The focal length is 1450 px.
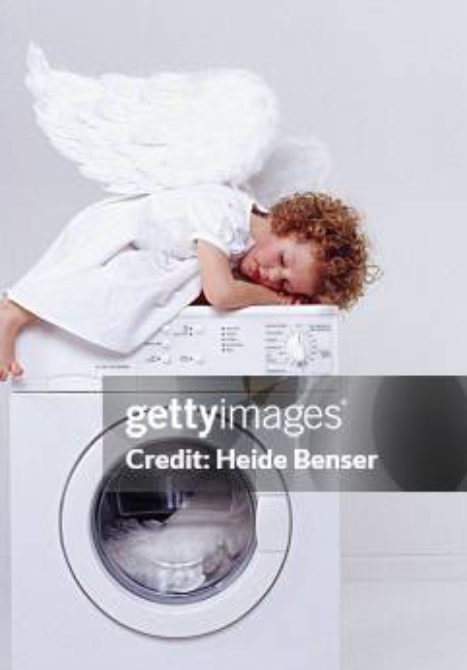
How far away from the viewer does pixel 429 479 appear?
12.8 ft

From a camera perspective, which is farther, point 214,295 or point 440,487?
point 440,487

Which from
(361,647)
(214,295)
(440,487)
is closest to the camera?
(214,295)

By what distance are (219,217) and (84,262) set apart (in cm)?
25

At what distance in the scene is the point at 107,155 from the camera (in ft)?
8.87

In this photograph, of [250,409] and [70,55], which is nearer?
[250,409]

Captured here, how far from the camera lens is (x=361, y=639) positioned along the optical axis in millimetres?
3362

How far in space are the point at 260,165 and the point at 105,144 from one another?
30 cm

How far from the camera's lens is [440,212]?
12.5 feet

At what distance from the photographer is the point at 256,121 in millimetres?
2690

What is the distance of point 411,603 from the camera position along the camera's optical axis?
3692 mm

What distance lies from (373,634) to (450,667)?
323 mm

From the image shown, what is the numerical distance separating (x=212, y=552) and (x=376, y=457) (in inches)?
57.1

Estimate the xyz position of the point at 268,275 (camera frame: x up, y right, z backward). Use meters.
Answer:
(0.11, 0.06, -2.58)

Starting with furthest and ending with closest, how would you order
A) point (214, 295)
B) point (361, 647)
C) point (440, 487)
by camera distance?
point (440, 487) > point (361, 647) > point (214, 295)

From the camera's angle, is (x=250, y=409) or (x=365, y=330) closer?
(x=250, y=409)

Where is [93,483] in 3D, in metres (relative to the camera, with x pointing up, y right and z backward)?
(-0.25, -0.24, -2.45)

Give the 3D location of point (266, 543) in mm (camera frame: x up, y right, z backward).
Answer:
(-349, 55, -2469)

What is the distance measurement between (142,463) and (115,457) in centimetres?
6

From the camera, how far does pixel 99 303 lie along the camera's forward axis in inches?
95.7

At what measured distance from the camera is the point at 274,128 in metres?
2.70

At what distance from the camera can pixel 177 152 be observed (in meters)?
2.66

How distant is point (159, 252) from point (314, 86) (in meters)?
1.37
